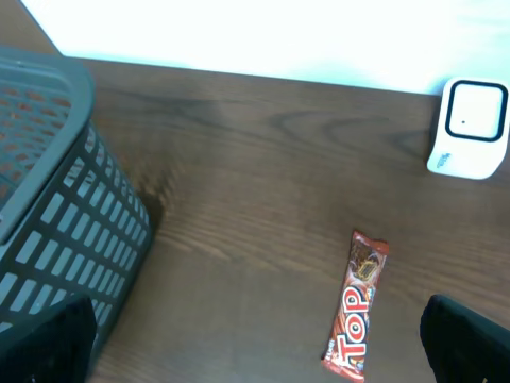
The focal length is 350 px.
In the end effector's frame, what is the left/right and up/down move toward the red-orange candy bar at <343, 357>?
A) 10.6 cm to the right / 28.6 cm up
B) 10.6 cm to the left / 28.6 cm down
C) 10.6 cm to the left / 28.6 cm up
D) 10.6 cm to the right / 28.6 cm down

D

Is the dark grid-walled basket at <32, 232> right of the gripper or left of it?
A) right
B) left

B

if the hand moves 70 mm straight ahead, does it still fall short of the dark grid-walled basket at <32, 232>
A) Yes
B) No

A

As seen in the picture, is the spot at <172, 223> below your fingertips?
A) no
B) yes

A

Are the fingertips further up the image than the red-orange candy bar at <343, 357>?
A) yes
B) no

A

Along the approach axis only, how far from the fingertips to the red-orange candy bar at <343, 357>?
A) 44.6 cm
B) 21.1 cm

B

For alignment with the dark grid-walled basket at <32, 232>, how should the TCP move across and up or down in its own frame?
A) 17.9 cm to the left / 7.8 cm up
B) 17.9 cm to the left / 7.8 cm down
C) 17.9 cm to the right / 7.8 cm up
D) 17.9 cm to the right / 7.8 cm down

B

